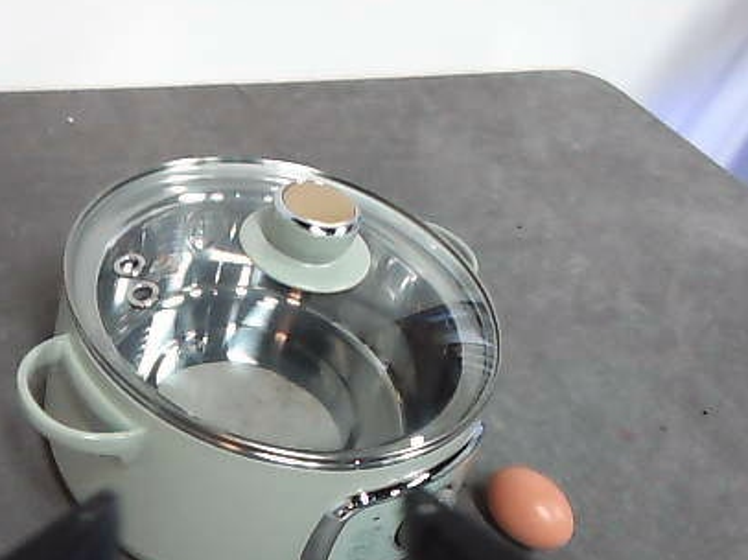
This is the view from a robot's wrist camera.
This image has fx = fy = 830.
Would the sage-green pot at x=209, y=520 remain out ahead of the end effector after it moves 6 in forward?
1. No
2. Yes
2. Yes

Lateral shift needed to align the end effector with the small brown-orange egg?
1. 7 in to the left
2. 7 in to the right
2. 7 in to the right

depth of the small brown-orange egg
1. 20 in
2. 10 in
1. 20 in

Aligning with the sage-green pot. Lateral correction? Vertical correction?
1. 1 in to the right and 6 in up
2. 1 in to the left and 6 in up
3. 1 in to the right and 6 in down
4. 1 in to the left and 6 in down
4. 1 in to the left and 6 in down

